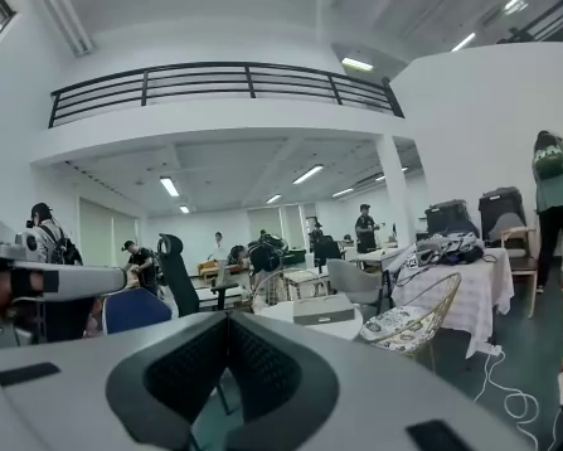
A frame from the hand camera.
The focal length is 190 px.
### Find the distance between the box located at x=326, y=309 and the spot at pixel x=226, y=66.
distance from the box located at x=326, y=309 to the spot at pixel x=226, y=66 is roughly 3.23 metres

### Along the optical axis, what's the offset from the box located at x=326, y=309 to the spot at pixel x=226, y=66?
The spot at pixel x=226, y=66 sits deeper in the scene than the box located at x=326, y=309, by 1.50 metres.

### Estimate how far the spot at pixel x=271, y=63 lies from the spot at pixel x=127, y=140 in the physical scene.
distance from the spot at pixel x=127, y=140 to the spot at pixel x=271, y=63 is roughly 2.52 metres

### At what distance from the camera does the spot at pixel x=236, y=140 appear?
Looking through the camera, the spot at pixel x=236, y=140 is about 2.81 metres away.

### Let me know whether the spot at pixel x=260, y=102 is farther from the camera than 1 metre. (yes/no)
Yes.

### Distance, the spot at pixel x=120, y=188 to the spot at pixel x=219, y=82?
The estimated distance from the spot at pixel x=219, y=82 to the spot at pixel x=120, y=188 is 3.35 metres.

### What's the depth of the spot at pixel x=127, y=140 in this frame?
The spot at pixel x=127, y=140 is at a depth of 1.61 metres.

